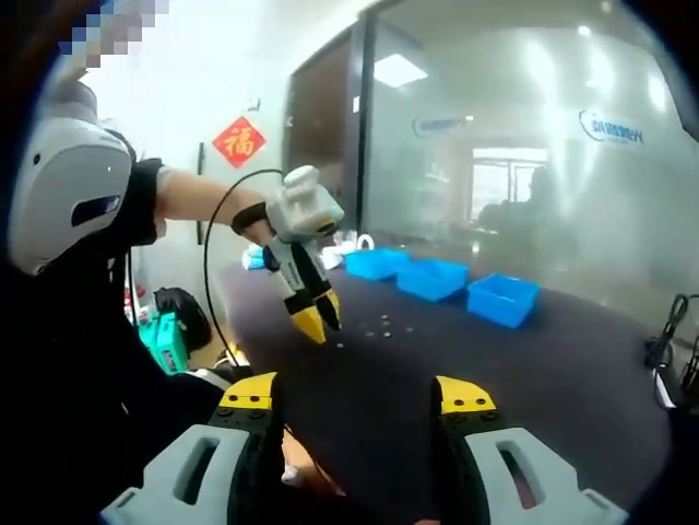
Q1. How far is the spot at [376, 385] from me, looking through this camera? Tell me briefly.
A1. The depth of the spot at [376, 385] is 9.1 in.

Q2. How far is the spot at [383, 163] from me, looking through this camera? Tell me briefly.
A2. The depth of the spot at [383, 163] is 38.0 in.

Q3. How far is the spot at [215, 244] from me, looking through this camera? Tell me briefly.
A3. The depth of the spot at [215, 244] is 61.8 in.

Q4. How far is the spot at [191, 360] from me, looking through this camera? Tell me briefly.
A4. The depth of the spot at [191, 360] is 46.4 in.

Q5. How far is the spot at [206, 387] from me, looking through this camera? Tell me briefly.
A5. The depth of the spot at [206, 387] is 12.9 in.

Q6. How far is the spot at [327, 443] from me, looking through this camera? Tell me briefly.
A6. The depth of the spot at [327, 443] is 6.1 in.

Q7. Please give distance of the spot at [191, 360] from the spot at [327, 443]. Answer in a sentence.
A7. In the real scene, the spot at [191, 360] and the spot at [327, 443] are separated by 62.9 in, point to point.

